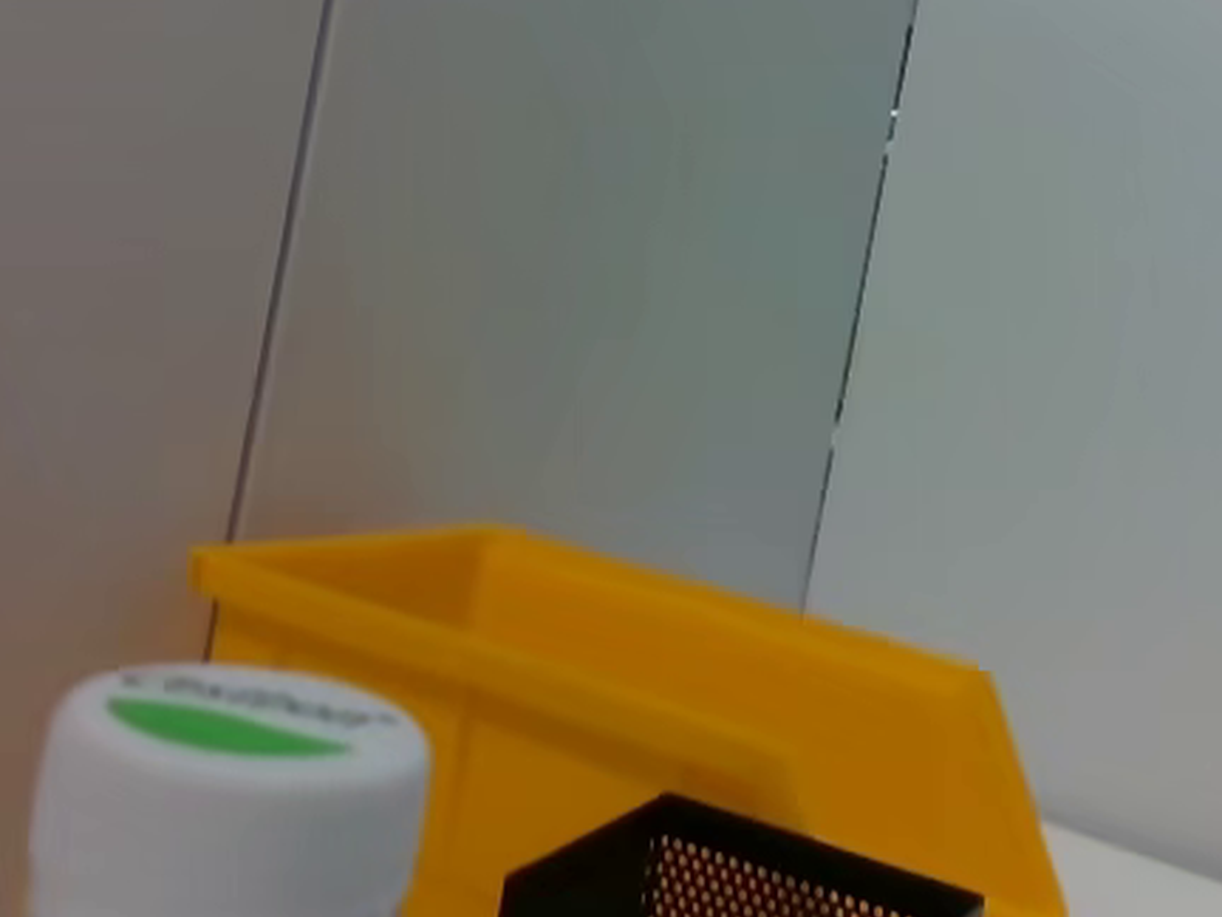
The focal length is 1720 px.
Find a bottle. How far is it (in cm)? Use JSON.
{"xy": [219, 802], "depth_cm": 13.2}
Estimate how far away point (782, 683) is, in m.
0.525
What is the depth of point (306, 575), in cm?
50.1
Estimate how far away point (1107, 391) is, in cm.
81.3
